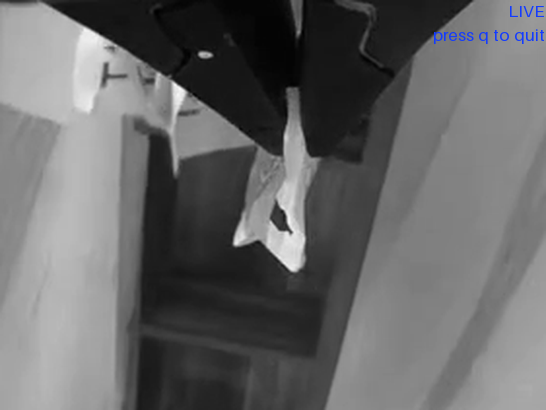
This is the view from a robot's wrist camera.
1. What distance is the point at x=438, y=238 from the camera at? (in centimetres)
24.3
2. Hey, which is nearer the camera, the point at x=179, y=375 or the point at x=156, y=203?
point at x=156, y=203
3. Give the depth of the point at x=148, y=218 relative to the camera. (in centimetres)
24.3
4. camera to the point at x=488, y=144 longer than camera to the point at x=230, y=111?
yes
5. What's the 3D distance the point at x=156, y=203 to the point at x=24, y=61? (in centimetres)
6.9
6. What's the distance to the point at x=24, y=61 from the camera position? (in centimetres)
24.2
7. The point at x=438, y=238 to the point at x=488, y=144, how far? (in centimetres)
4.3
